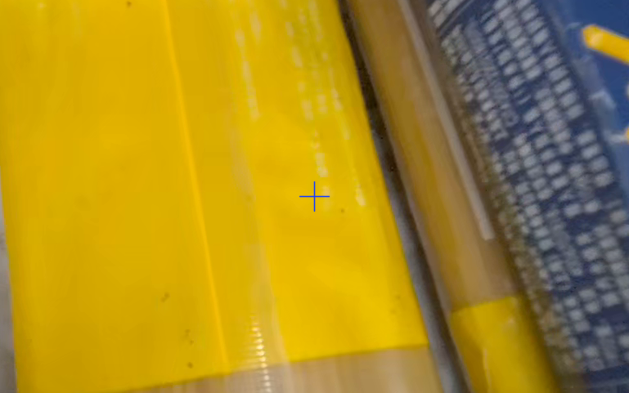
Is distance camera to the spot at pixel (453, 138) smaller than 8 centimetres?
nope

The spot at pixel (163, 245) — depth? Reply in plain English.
I'd estimate 9.9 centimetres.

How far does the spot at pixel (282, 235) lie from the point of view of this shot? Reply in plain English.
I'd estimate 10.4 centimetres.

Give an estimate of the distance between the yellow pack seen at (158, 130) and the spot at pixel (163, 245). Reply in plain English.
Looks like 2.2 centimetres.

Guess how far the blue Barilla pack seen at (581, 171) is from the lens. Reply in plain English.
Looks like 9.4 centimetres.

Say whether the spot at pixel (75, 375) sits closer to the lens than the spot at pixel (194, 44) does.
yep

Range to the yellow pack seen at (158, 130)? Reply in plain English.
That's 10.7 centimetres.

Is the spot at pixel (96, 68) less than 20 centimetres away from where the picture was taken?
yep

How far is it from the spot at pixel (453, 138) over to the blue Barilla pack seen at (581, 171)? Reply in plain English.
About 2.5 centimetres apart.

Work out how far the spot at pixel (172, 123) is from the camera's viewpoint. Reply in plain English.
It's 10.8 centimetres away.

